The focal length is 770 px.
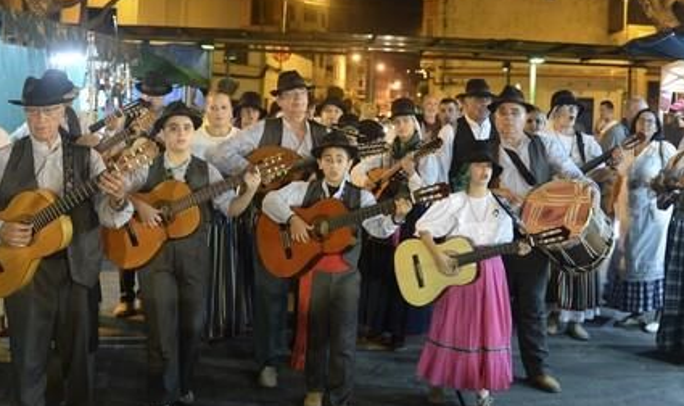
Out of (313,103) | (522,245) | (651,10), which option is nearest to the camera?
(522,245)

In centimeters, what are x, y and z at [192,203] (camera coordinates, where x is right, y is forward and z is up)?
(-97, 496, -1)

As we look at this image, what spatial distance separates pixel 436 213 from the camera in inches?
207

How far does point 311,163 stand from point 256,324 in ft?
4.27

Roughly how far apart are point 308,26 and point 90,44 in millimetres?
25942

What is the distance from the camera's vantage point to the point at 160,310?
4878mm

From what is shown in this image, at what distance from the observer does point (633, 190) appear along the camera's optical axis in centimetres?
784

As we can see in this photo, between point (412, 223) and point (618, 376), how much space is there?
2.07m

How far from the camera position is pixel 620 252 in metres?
7.96

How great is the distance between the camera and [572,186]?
5.42 metres

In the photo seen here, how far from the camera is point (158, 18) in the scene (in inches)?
1002

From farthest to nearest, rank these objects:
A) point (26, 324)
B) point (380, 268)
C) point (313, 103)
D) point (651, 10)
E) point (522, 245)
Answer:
point (651, 10) → point (313, 103) → point (380, 268) → point (522, 245) → point (26, 324)

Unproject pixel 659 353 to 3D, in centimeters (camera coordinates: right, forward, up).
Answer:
(273, 694, -130)

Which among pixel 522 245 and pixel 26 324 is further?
pixel 522 245

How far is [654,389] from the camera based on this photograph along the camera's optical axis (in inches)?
240

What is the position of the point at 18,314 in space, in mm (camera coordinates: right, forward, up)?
(-1789, 4182, -620)

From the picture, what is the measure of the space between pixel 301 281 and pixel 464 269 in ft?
3.67

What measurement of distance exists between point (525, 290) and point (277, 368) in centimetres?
198

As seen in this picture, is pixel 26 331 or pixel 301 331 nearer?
pixel 26 331

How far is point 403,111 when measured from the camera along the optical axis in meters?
6.78

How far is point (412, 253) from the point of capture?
521 cm

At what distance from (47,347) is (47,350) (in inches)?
0.7
